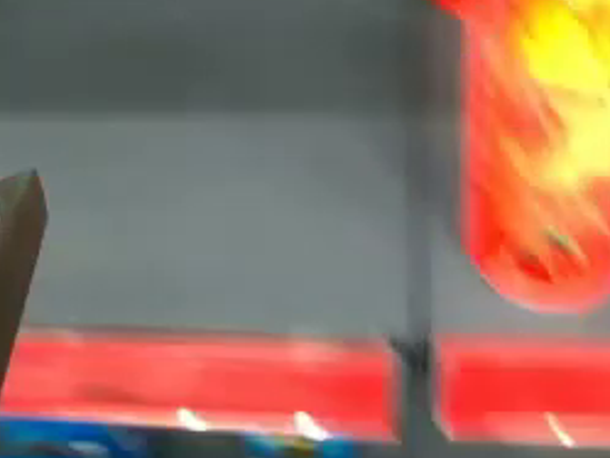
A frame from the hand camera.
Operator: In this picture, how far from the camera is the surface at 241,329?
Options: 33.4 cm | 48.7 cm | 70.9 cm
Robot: 33.4 cm
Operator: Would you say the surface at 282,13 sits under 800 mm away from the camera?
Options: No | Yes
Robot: Yes
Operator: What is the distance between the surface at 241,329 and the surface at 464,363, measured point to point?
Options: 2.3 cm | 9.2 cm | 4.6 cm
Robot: 9.2 cm
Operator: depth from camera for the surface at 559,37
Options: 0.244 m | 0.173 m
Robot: 0.244 m
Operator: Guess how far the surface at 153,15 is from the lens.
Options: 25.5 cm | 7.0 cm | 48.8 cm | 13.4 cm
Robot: 48.8 cm
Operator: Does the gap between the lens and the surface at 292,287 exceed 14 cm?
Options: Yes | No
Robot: Yes
